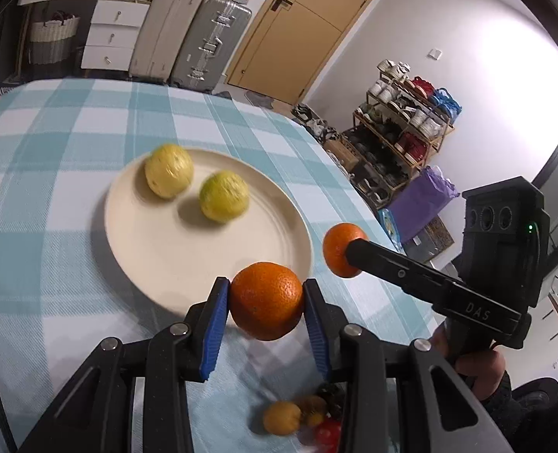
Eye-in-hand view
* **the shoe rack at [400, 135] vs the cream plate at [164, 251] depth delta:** 123 centimeters
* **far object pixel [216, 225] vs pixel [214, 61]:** pixel [214, 61]
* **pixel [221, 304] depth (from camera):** 10 centimeters
